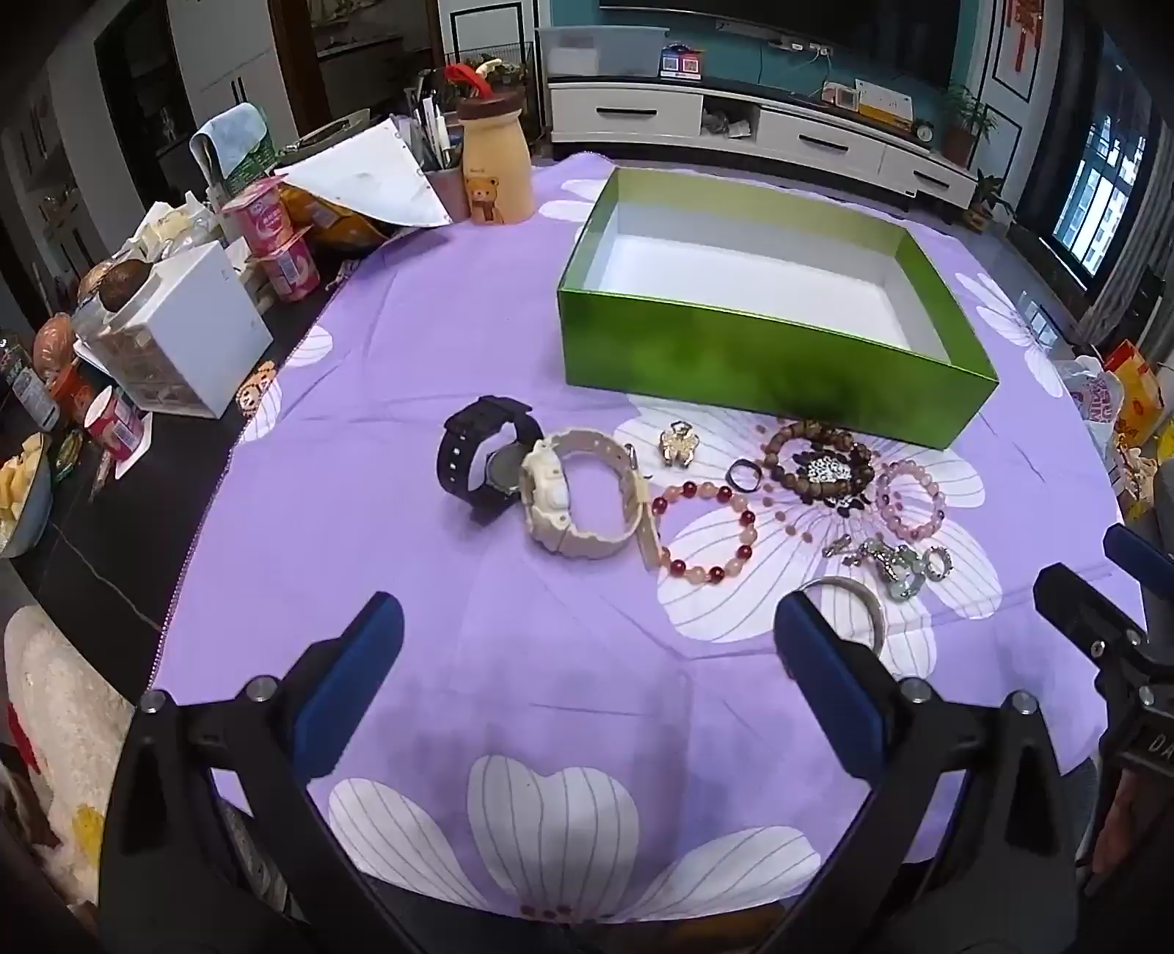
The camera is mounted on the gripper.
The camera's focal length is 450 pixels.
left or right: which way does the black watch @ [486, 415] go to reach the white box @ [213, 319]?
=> left
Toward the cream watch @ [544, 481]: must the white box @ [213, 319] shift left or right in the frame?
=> right
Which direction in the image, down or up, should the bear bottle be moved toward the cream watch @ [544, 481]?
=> down
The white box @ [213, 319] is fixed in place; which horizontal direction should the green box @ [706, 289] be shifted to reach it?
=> left
